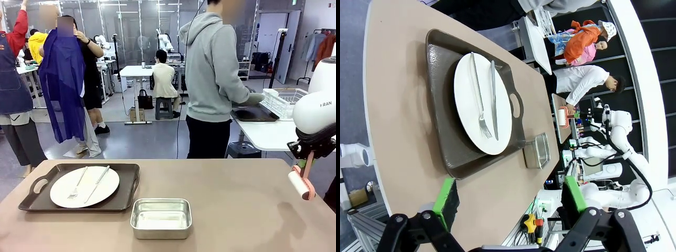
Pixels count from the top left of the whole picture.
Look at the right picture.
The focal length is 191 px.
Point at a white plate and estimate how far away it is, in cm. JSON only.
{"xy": [463, 105], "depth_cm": 38.2}
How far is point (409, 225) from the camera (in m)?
0.087
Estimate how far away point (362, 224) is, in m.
0.541
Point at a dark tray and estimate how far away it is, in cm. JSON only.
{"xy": [437, 79], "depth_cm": 34.1}
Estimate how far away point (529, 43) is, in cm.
129.4
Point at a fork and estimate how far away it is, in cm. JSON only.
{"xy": [483, 123], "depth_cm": 44.4}
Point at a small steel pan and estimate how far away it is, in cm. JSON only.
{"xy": [537, 152], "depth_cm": 65.4}
